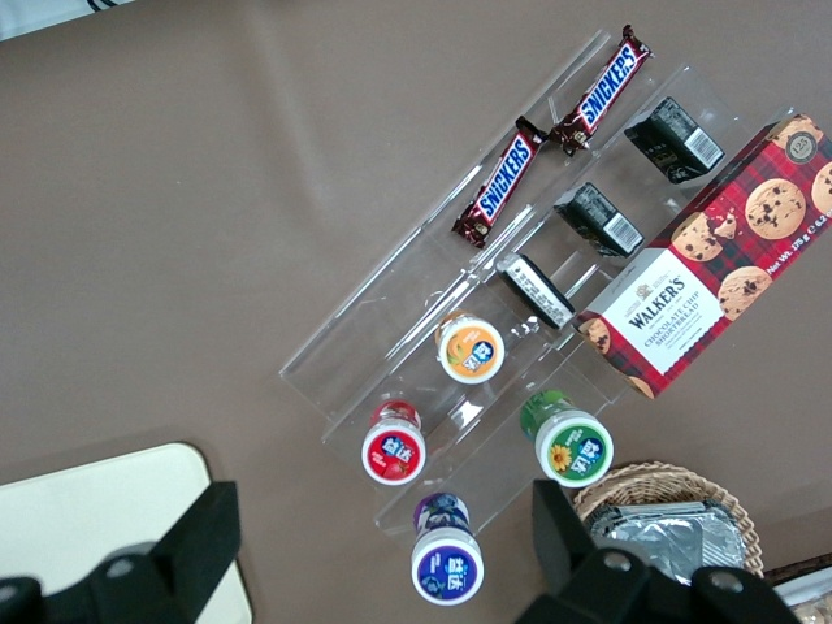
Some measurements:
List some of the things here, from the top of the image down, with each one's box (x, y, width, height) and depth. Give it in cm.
1. brown chocolate bar: [549, 25, 105, 131], 49.8 cm
2. clear plastic tray: [281, 32, 470, 514], 58.1 cm
3. small black box: [625, 96, 99, 87], 42.9 cm
4. brown chocolate bar: [452, 117, 95, 131], 51.7 cm
5. small black box: [554, 182, 90, 75], 43.2 cm
6. small black box: [498, 252, 77, 78], 43.4 cm
7. green lid jar: [520, 390, 94, 98], 39.0 cm
8. wicker basket: [575, 463, 188, 114], 56.9 cm
9. blue lid jar: [412, 493, 72, 113], 39.9 cm

